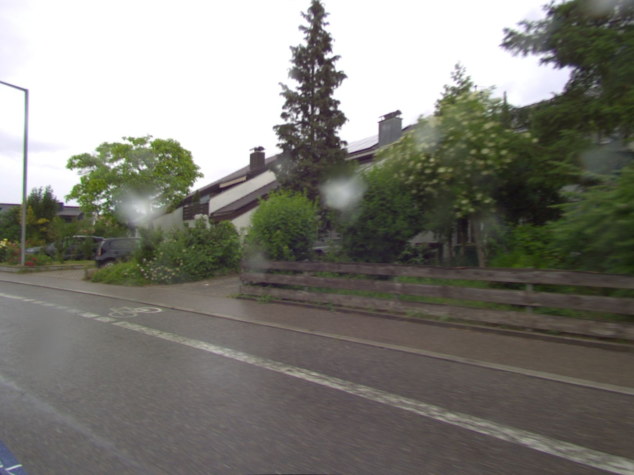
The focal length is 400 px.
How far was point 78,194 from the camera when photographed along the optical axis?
68.0 ft

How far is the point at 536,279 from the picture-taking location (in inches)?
218

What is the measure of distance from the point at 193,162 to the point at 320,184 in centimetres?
1200

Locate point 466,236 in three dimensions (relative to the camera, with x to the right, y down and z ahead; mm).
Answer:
(4176, -16, 11357)

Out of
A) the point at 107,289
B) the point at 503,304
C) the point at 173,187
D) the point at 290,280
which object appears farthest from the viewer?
the point at 173,187

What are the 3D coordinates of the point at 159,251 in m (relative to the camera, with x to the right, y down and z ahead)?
(-5.05, 0.44, 12.40)

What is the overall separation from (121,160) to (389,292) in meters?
21.3

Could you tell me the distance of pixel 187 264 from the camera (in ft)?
40.7

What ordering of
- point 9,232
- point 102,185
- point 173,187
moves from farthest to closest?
point 9,232
point 173,187
point 102,185

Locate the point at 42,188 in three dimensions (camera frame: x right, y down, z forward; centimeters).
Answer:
(-1802, -311, 2496)

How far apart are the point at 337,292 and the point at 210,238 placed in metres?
7.23

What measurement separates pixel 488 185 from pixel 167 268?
9.13 meters

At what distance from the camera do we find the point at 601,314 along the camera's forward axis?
5624 millimetres

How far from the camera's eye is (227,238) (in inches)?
561

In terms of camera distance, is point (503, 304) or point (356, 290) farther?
point (356, 290)

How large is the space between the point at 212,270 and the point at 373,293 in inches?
300

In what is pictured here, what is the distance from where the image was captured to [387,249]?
863cm

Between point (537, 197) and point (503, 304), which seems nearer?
point (503, 304)

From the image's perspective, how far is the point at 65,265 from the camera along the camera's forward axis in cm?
1857

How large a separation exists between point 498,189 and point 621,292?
390cm

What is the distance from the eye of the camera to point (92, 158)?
2096 centimetres

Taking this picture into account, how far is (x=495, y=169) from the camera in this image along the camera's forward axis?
7957mm

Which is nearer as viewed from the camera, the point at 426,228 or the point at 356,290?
the point at 356,290
